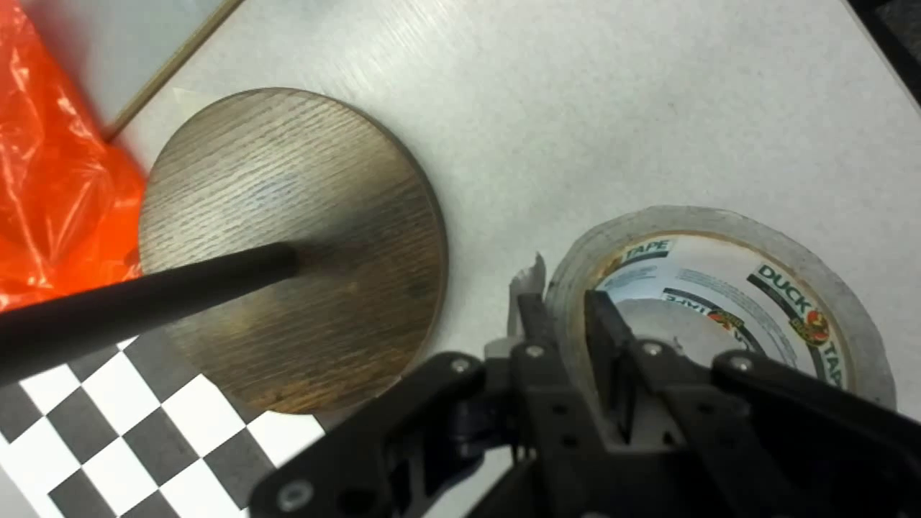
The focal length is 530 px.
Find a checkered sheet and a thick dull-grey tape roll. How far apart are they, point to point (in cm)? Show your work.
Checkered sheet: at (129, 443), depth ≈ 33.3 cm
Thick dull-grey tape roll: at (695, 257), depth ≈ 18.6 cm
Offset in the image plane ≈ 31.4 cm
Depth offset = 33.3 − 18.6 = 14.7 cm
Distance = √(offset in the image plane² + depth offset²) = √(31.4² + 14.7²) = 34.7 cm
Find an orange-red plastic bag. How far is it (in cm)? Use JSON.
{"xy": [72, 180], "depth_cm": 28.7}
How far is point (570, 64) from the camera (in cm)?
23.5
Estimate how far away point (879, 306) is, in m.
0.23
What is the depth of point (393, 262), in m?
0.26
